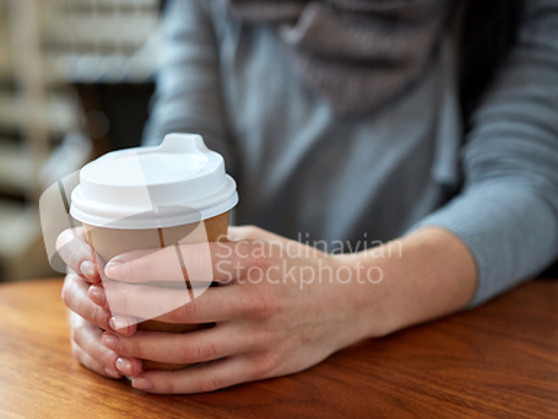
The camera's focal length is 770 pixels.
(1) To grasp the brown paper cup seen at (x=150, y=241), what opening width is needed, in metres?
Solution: 0.074 m
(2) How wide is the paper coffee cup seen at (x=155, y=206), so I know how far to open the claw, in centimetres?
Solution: 7.9 cm
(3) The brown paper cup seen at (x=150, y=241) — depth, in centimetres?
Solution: 39.6 cm
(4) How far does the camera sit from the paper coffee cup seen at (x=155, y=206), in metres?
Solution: 0.382 m
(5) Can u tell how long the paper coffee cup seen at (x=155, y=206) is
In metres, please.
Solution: 0.119 m
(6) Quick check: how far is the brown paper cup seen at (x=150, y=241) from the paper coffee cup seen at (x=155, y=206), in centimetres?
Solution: 2.2 cm
